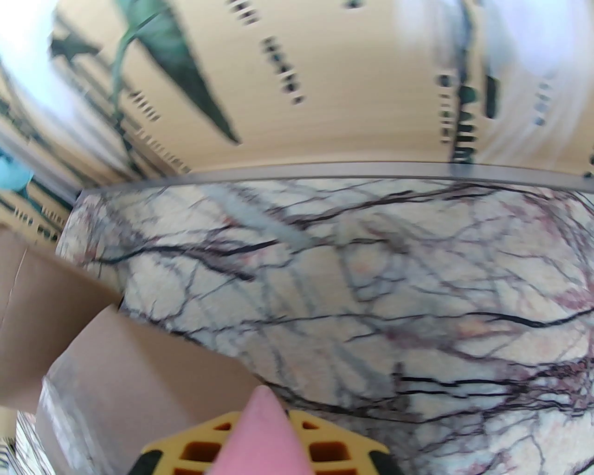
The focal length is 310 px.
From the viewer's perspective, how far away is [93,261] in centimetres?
47.2

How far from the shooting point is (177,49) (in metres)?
0.251

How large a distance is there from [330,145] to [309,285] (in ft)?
0.526

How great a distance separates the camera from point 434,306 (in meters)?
0.234

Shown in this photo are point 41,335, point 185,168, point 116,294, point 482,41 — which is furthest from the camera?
point 185,168

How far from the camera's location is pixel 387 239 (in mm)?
280

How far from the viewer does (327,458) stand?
0.227 ft

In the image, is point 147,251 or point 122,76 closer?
point 122,76

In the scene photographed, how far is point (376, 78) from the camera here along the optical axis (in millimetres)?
234

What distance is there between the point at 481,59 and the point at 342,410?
0.318 metres

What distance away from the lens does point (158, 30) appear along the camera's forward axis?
9.05 inches

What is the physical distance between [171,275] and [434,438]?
0.342 metres

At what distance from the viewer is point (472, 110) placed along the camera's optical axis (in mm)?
221

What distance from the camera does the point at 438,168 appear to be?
0.952 feet

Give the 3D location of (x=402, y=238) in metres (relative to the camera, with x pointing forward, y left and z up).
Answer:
(0.273, -0.127, 0.002)

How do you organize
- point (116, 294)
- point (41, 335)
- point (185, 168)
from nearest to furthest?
point (41, 335) < point (116, 294) < point (185, 168)

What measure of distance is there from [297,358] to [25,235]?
2.214 feet

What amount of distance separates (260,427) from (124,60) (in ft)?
1.166

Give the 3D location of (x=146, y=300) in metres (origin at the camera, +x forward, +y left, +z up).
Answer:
(0.378, 0.156, -0.078)

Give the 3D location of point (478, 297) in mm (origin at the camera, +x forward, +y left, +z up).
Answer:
(218, -183, -49)

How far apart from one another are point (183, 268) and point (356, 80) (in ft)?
0.941

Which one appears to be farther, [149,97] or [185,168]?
[185,168]
